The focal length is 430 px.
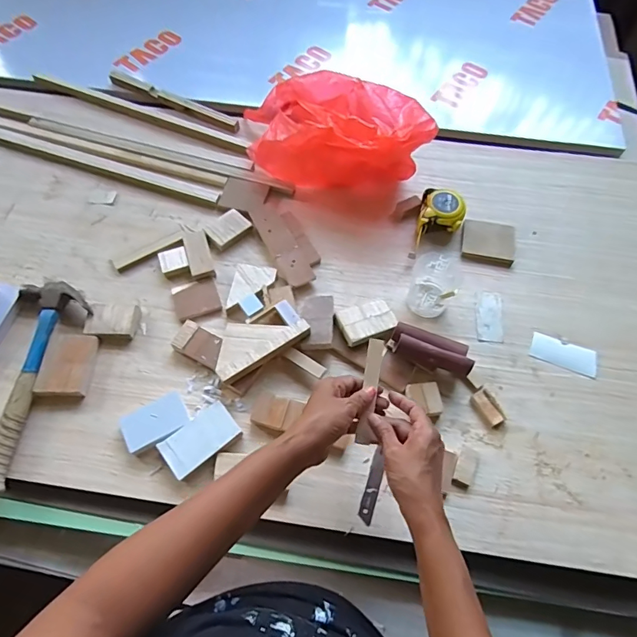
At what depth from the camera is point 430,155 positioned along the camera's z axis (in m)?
0.769

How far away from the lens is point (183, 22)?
1092 millimetres

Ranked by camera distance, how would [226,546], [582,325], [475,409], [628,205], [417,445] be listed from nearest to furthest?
[226,546]
[417,445]
[475,409]
[582,325]
[628,205]

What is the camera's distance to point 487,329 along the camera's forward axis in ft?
2.050

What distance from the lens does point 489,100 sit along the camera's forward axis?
2107 millimetres

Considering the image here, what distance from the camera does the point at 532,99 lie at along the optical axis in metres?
2.090

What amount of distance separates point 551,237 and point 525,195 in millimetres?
87

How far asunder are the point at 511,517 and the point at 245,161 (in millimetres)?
677

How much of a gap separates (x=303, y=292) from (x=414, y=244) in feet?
0.635

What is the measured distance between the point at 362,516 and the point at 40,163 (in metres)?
0.768

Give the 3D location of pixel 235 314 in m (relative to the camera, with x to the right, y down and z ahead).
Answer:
(-0.120, -0.006, 0.627)

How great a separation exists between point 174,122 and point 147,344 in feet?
1.440

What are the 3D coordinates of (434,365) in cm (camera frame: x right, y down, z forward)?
(15.4, 6.3, 57.0)

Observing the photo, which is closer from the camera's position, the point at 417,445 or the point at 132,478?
the point at 417,445

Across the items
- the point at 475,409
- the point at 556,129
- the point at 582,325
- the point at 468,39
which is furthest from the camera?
the point at 556,129

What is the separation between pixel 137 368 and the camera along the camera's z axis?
588mm

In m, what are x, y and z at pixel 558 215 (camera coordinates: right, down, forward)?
(0.395, -0.169, 0.709)

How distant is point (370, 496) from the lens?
523 millimetres

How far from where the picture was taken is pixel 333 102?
714 millimetres

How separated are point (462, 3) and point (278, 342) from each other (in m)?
1.883

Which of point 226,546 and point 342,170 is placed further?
point 342,170

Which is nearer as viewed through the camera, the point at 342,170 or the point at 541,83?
the point at 342,170

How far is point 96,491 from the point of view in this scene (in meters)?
0.524
